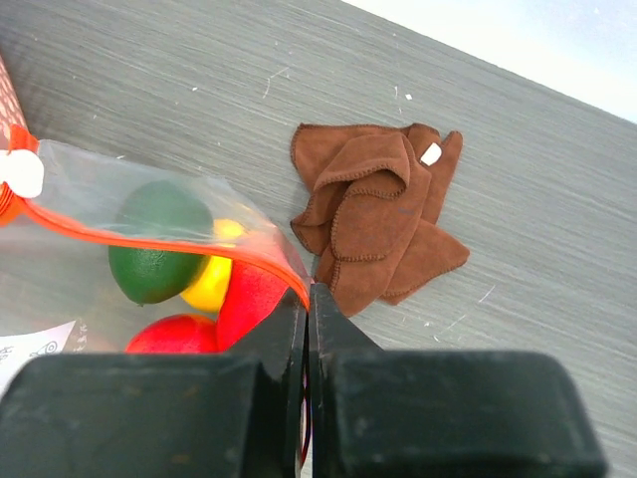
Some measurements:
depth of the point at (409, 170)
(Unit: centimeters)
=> The camera is 37.9 cm from the point at (409, 170).
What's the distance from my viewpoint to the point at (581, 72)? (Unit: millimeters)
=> Depth: 531 mm.
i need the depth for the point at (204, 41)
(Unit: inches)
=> 18.6 in or so.
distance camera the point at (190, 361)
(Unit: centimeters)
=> Approximately 3.5 cm.
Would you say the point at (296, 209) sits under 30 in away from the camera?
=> yes
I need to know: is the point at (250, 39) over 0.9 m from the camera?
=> no
